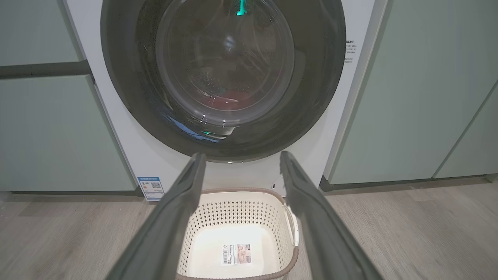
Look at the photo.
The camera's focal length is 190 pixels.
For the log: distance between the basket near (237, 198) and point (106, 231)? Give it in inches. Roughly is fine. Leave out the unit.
18
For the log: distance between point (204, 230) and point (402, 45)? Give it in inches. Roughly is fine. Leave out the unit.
28
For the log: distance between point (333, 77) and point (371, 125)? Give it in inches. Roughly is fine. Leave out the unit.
9
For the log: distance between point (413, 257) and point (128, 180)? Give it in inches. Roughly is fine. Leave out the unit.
36
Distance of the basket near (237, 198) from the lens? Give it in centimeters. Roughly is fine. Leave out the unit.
57
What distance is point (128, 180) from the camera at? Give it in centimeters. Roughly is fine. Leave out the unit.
62
